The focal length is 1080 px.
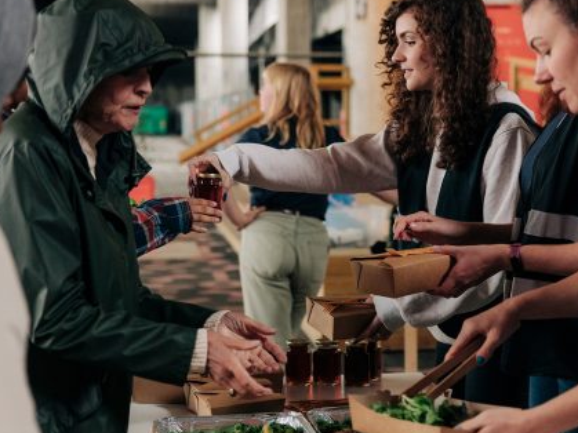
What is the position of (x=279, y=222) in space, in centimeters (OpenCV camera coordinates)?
(-5, 3, 559)

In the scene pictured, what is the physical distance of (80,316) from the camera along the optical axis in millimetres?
2013

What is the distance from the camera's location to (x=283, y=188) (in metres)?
3.18

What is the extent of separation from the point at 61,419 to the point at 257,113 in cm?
1029

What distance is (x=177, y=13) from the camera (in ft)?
39.1

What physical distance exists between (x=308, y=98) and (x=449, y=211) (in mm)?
2733

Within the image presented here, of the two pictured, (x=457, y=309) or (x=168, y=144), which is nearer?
(x=457, y=309)

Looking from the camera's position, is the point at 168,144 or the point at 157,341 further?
the point at 168,144

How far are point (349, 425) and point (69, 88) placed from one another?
1.02 meters

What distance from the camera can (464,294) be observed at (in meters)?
2.78

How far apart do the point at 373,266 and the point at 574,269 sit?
49 centimetres

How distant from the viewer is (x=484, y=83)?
114 inches

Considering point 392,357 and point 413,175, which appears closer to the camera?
point 413,175

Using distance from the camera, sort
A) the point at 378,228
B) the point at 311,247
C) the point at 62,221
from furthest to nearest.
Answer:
the point at 378,228 > the point at 311,247 > the point at 62,221

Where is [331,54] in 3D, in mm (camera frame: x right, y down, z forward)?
(519, -1966, 13140)

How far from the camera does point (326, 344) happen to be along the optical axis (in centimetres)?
297

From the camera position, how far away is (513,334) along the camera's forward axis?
262cm

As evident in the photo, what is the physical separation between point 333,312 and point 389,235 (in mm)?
3515

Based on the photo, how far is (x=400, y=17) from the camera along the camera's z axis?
2.91m

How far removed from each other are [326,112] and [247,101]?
1128 millimetres

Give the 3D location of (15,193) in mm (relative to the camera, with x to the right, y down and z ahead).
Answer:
(-495, -41, 1980)

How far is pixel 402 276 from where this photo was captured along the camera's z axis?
2.36 metres

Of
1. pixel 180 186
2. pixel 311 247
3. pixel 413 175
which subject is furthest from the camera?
pixel 180 186
